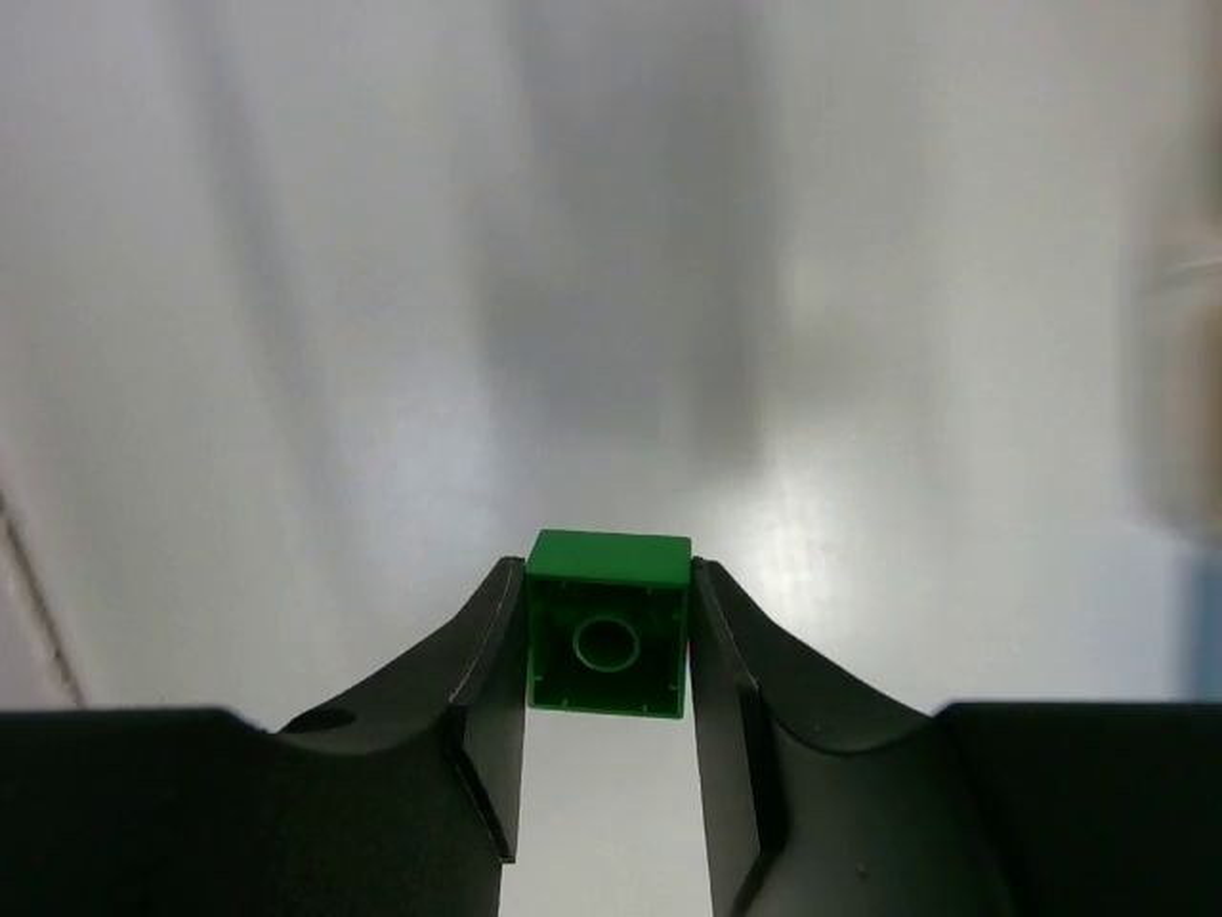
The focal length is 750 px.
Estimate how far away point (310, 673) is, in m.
0.260
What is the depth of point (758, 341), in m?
0.216
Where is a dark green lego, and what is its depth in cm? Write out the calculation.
Pixel: (604, 593)
Opposite edges: (601, 712), (610, 533)
Apparent span = √((610 − 601)² + (712 − 533)²) = 179 px
True span ≈ 3.4 cm
Distance = focal length × true span / apparent span = 750 × 3.4 / 179 = 14.2 cm
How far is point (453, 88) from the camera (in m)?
0.206
